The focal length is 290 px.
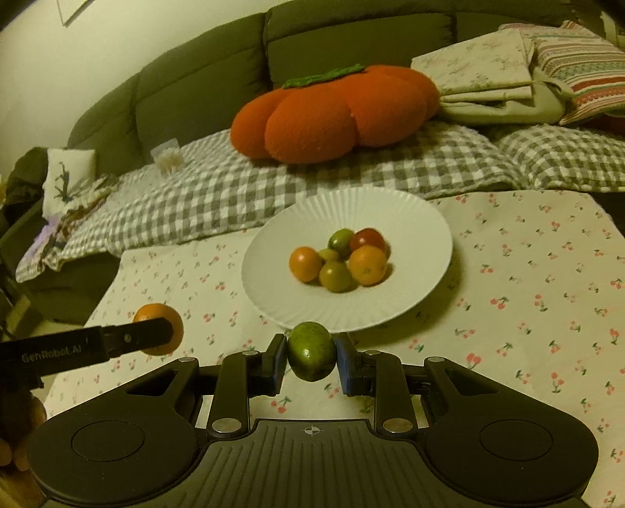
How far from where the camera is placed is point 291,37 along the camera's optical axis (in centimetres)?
68.0

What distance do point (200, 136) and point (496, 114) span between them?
2.816 feet

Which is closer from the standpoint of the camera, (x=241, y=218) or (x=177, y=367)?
(x=177, y=367)

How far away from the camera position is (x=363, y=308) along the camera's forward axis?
0.238 meters

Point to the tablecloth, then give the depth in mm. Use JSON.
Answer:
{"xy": [527, 281], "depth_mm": 225}

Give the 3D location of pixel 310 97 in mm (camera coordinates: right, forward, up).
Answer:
(-4, 351, 238)

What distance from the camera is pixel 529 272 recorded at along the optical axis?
23.2cm

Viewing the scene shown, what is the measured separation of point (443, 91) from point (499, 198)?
0.290 m

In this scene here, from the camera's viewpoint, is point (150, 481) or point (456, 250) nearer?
point (150, 481)

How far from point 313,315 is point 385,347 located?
0.216 feet

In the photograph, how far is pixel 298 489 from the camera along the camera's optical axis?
40mm

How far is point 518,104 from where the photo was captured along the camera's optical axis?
354 mm

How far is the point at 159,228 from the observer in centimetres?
45.3

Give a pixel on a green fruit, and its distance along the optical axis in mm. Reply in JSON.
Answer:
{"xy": [311, 351], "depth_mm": 120}

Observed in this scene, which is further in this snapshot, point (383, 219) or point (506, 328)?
point (383, 219)

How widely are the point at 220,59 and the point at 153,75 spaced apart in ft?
1.075

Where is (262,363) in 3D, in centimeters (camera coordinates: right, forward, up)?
(-1.9, 10.1, -3.4)

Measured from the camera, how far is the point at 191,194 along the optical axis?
450 mm

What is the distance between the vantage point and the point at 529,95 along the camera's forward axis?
0.327 m
